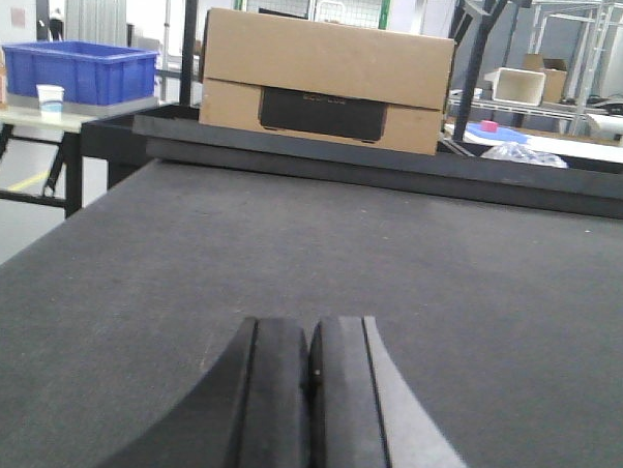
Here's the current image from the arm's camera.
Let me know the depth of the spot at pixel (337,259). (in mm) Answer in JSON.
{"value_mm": 628}
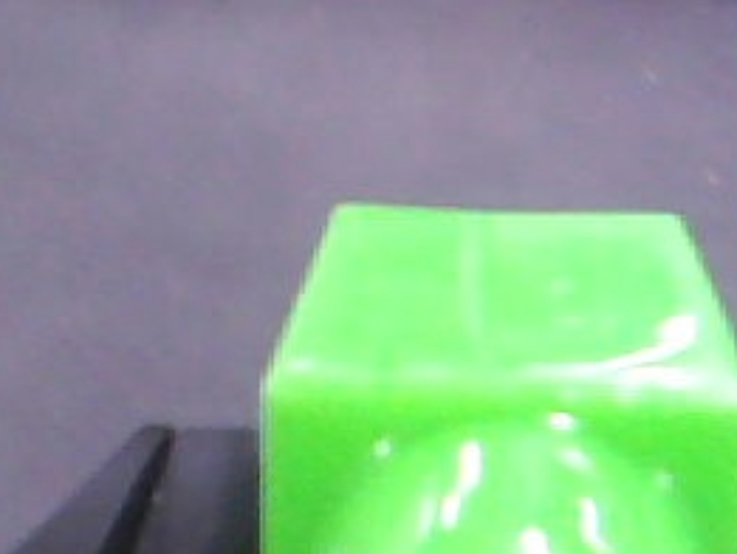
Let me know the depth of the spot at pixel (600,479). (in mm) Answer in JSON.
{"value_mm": 87}
